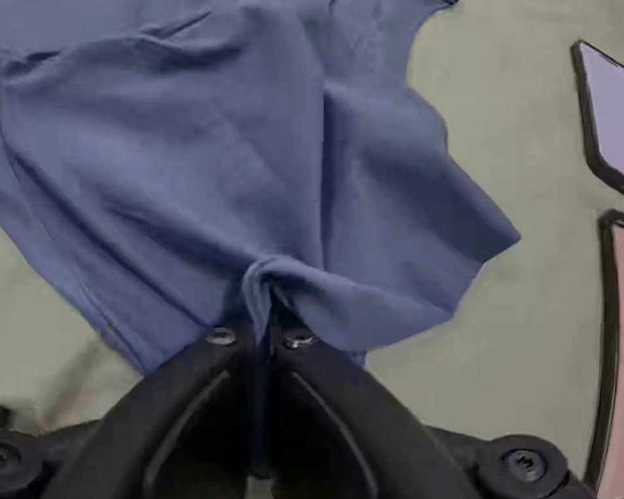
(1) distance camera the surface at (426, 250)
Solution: About 13.4cm.
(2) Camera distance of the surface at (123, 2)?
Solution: About 16.9cm.
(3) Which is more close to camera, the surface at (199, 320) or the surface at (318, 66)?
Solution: The surface at (199, 320).
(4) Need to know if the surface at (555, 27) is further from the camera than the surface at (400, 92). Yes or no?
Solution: Yes.
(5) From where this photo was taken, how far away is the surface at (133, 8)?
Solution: About 16.8cm.
